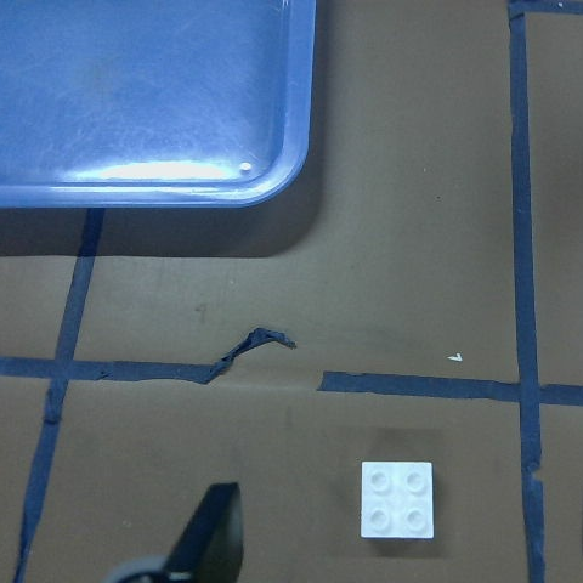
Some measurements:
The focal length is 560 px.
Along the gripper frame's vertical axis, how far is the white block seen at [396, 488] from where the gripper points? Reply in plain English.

In gripper coordinates, the vertical correction needed to align with the white block seen at [396, 488] is 36 millimeters down.

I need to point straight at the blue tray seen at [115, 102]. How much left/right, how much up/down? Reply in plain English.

Pointing the fingers straight at the blue tray seen at [115, 102] calls for a shift of 165 millimeters left and 155 millimeters up.

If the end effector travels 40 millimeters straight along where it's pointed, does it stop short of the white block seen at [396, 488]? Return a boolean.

True

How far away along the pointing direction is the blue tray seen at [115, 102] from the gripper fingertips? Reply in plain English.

Counting only the direction the gripper points, the blue tray seen at [115, 102] is ahead of the jaw tips by 193 millimeters.

